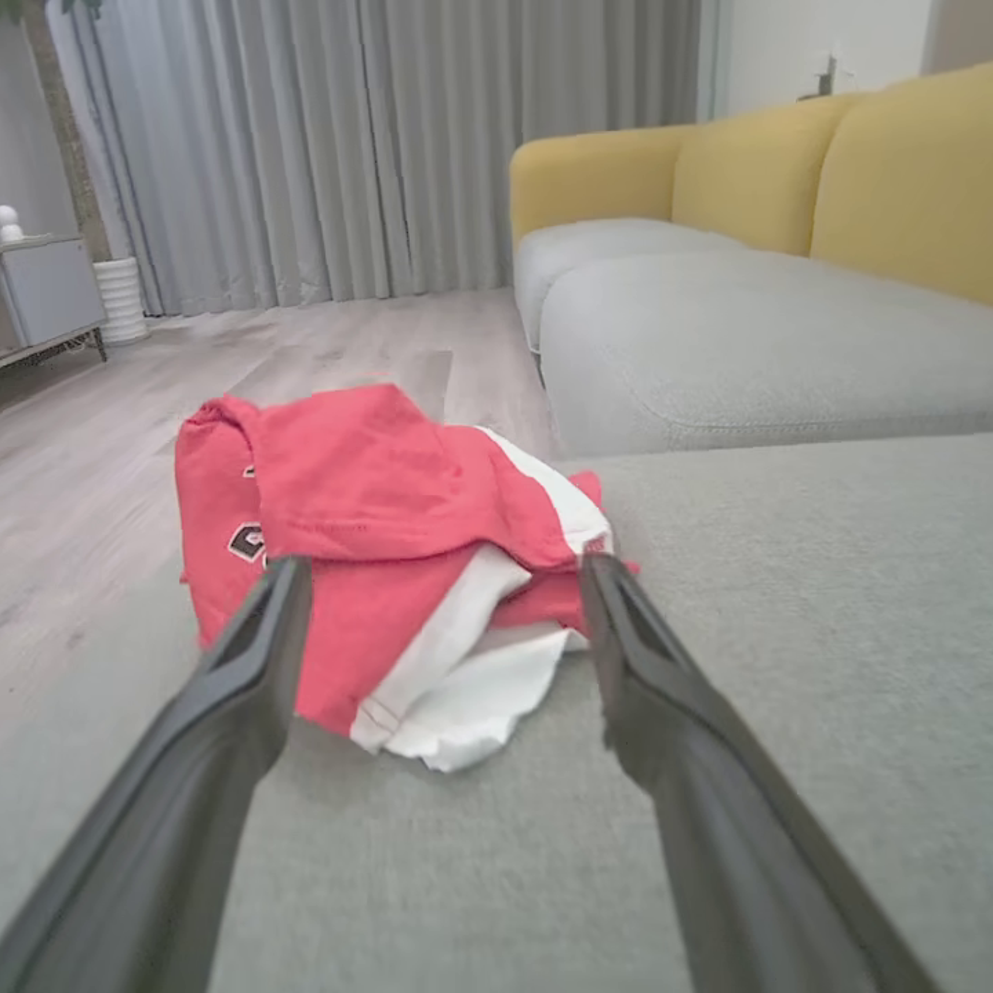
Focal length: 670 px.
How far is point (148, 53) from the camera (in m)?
3.162
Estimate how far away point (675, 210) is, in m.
2.498
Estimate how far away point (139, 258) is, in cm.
359.7
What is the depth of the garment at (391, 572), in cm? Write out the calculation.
Physical span ≈ 18.5 cm
Edges: (175, 475), (563, 650)
Apparent span = √((563 - 175)² + (650 - 475)²) = 426 px
Distance from the camera = focal length × physical span / apparent span = 670 × 18.5 / 426 = 29.1 cm
